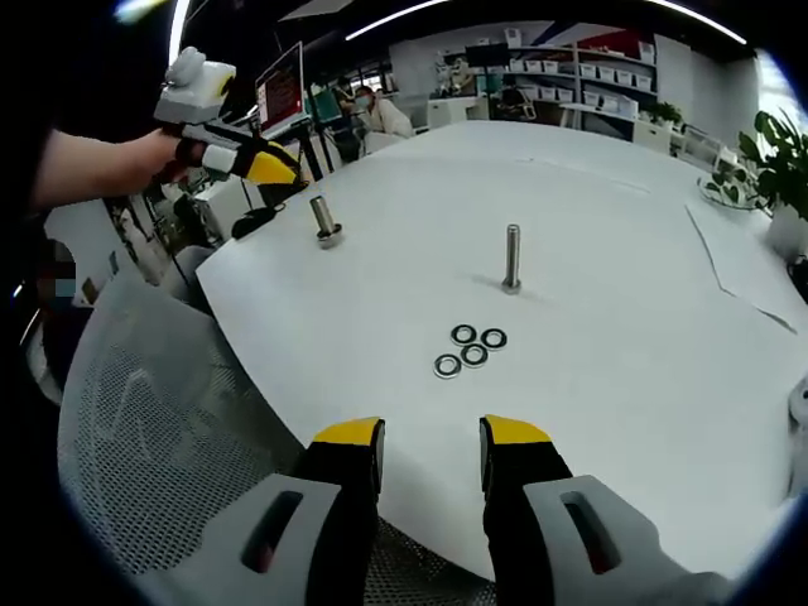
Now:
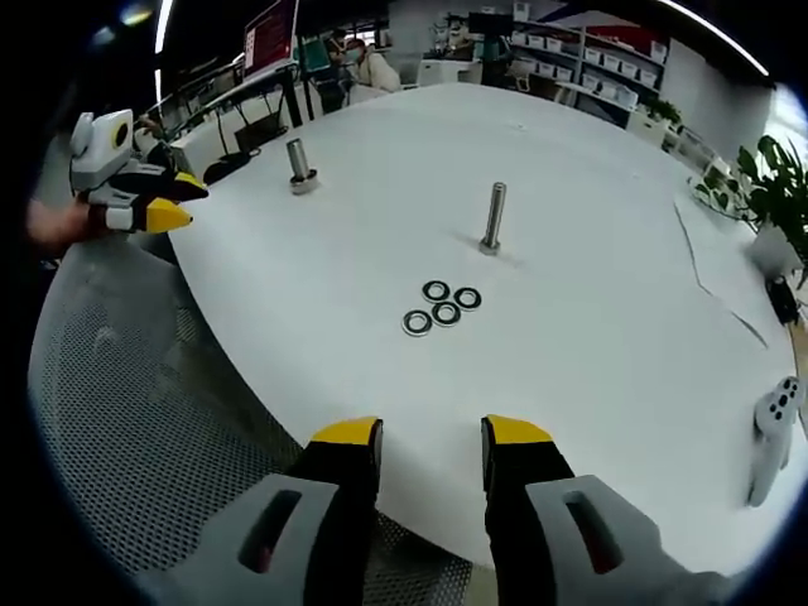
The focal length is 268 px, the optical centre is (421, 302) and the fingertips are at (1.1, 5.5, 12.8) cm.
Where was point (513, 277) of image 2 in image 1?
[537, 313]
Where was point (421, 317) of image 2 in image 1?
[451, 360]
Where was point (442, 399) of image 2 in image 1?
[472, 434]
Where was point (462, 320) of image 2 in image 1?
[490, 359]
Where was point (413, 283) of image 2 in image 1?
[440, 328]
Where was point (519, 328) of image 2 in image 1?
[545, 362]
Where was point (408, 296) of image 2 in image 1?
[436, 341]
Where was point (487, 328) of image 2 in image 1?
[515, 365]
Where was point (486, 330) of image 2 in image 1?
[514, 366]
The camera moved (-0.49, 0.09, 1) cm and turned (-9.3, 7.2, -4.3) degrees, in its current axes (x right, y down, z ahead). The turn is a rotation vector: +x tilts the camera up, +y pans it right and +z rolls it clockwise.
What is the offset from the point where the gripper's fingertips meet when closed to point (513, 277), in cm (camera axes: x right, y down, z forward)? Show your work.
Same point in image 1: (537, 313)
Lens distortion: too large to triangulate
Estimated depth ≈ 19.9 cm
Right of the camera ≈ 7.2 cm
Down from the camera ≈ -2.0 cm
From the fingertips = (right, down, depth) − fingertips = (7.2, -2.0, 19.9) − (1.1, 5.5, 12.8) = (6.1, -7.5, 7.1) cm
Between the fingers? no
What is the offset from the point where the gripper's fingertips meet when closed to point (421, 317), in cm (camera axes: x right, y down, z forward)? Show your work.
Same point in image 1: (451, 360)
Lens distortion: small
With the camera's turn undone = (451, 360) rotated by (9.3, -7.2, 4.3) degrees = (414, 316)
Disparity in x = 414 − 421 = -7 px, too small to triangulate
Estimated depth ≈ 18.0 cm
Right of the camera = (x − centre x) × depth ÷ focal length = (421 − 421) × 18.0 ÷ 268 = 0.0 cm
Down from the camera = (y − centre y) × depth ÷ focal length = (317 − 302) × 18.0 ÷ 268 = 1.0 cm
From the fingertips = (right, down, depth) − fingertips = (0.0, 1.0, 18.0) − (1.1, 5.5, 12.8) = (-1.1, -4.5, 5.2) cm
Between the fingers? no
